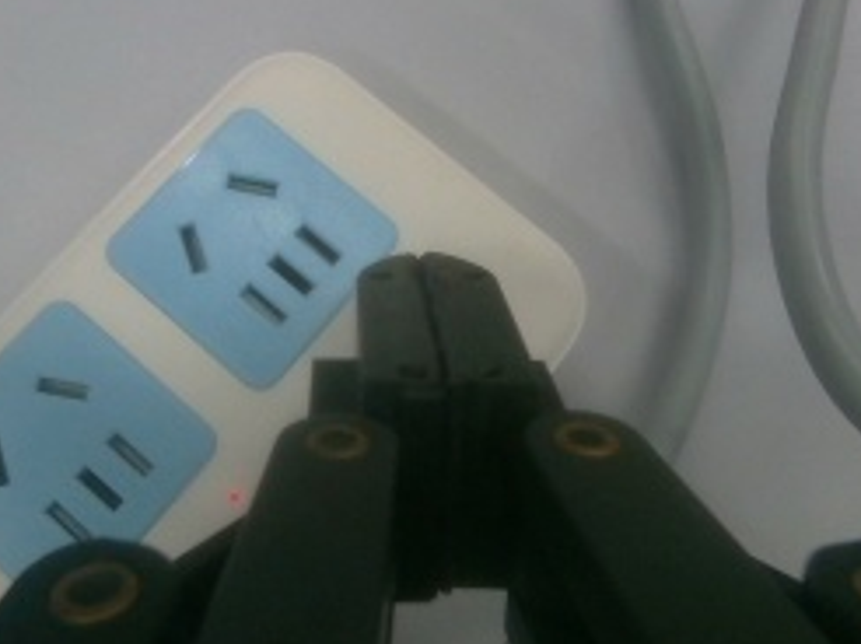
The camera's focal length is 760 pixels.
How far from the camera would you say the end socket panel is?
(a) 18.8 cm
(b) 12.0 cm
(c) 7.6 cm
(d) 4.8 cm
(b) 12.0 cm
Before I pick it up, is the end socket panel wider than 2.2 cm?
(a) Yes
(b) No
(a) Yes
